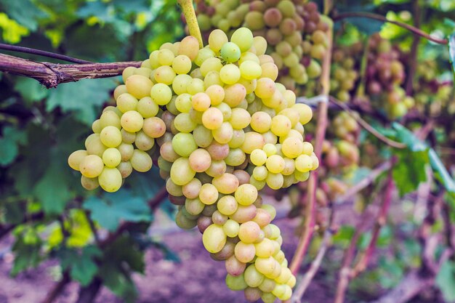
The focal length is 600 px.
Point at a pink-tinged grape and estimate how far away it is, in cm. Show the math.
Pixel: (214, 238)
Edge pixels: (213, 253), (214, 224)
Size in the image = √((214 - 213)² + (253 - 224)²) = 29 px
Real size ≈ 2.3 cm
Distance = focal length · real size / size in the image = 600 · 2.3 / 29 = 47.6 cm
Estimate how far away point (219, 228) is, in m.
0.49
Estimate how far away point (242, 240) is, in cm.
49.5
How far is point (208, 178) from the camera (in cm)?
50.0
